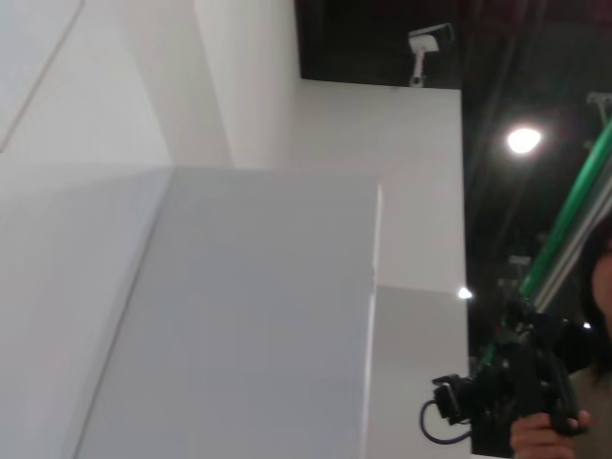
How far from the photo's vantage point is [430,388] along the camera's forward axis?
191.7 centimetres

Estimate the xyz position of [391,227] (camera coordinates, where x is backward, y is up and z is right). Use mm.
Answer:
(-2313, 21, 365)

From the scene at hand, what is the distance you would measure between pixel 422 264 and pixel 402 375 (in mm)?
452

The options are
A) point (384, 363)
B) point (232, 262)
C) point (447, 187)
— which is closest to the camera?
point (232, 262)

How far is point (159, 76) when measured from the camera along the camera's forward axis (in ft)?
3.49

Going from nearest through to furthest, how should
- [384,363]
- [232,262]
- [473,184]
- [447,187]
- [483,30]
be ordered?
[232,262], [384,363], [447,187], [483,30], [473,184]

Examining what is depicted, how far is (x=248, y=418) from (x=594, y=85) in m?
3.66

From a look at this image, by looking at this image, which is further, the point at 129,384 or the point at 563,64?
the point at 563,64

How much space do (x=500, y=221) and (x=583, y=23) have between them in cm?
184.2

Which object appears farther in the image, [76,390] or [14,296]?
[76,390]

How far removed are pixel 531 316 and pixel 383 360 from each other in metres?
0.79

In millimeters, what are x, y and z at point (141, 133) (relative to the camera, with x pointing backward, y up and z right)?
(-973, 165, -264)

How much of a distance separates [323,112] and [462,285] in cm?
107.6

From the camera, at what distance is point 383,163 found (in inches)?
99.18

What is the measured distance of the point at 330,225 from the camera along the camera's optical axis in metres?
1.00

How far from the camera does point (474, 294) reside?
5.76 meters

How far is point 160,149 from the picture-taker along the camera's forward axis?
3.473 ft

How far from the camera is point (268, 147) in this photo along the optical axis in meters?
2.13

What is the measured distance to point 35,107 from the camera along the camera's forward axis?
681mm

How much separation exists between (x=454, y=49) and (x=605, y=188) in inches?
47.23

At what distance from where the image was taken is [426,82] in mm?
2800

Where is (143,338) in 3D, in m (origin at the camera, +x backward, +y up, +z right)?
(-0.894, -0.162, -0.238)

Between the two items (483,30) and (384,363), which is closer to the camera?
(384,363)
